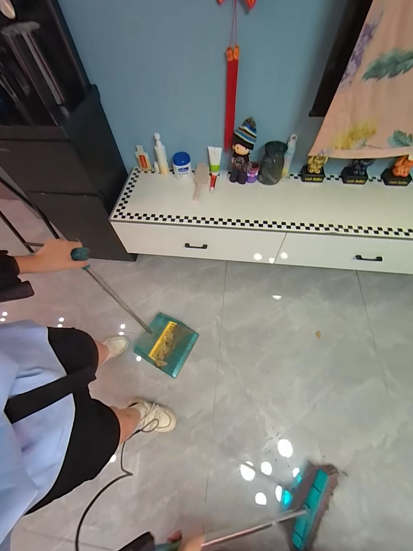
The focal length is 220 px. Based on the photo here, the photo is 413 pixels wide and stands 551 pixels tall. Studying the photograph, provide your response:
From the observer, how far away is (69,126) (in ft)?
2.838

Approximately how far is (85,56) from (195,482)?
1654mm

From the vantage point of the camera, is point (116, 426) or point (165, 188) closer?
point (116, 426)

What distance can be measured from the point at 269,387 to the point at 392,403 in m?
0.556

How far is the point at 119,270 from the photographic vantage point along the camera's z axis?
1.374 meters

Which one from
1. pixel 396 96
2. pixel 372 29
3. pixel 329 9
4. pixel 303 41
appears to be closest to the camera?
pixel 372 29

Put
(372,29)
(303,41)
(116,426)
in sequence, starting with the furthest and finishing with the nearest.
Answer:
(303,41) → (372,29) → (116,426)

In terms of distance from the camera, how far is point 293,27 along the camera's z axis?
863 mm

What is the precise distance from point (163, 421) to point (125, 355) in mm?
398

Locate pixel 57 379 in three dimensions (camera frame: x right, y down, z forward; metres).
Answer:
(-0.259, 0.180, 0.371)

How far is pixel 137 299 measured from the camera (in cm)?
129.2

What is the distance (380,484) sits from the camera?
34.89 inches

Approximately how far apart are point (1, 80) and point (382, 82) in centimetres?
124.3

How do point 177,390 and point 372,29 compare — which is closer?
point 372,29

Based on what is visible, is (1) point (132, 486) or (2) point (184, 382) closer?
(1) point (132, 486)

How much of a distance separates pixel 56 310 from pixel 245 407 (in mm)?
1078

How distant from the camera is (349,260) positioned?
109.2 centimetres

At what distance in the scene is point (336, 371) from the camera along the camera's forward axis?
1.056 meters

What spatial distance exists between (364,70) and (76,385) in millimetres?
1157

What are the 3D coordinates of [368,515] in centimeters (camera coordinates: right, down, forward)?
(59.5, 88.4, 80.0)

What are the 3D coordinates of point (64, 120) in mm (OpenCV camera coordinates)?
(-548, -599, 842)

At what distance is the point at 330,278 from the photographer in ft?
4.348

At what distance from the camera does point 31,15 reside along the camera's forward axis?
0.663 meters
